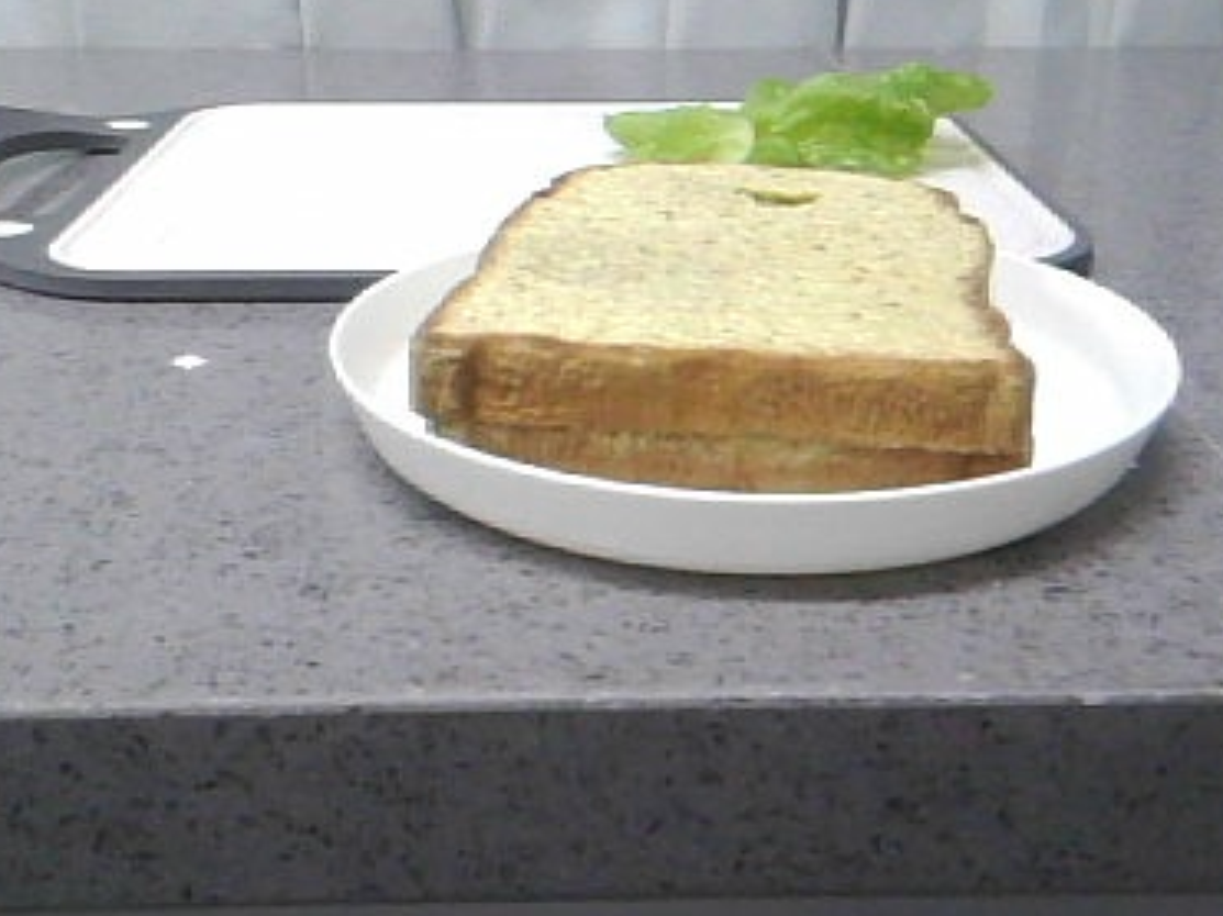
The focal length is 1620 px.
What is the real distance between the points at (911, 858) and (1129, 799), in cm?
3.7
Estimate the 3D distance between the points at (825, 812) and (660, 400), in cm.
8.1
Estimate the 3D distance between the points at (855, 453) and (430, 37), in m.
0.60
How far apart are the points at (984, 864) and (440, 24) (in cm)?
66.5
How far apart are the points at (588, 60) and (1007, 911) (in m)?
0.64
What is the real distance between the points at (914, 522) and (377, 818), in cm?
10.5
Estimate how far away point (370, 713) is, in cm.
26.2
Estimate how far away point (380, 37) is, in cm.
84.2
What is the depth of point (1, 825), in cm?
26.8
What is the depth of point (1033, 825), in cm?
27.2
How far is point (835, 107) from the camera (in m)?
0.55
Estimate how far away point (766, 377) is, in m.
0.30
